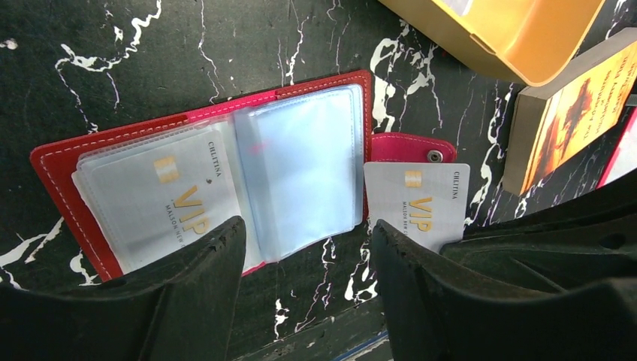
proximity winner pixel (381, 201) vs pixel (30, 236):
Pixel (30, 236)
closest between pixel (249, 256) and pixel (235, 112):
Pixel (235, 112)
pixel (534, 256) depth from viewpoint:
166mm
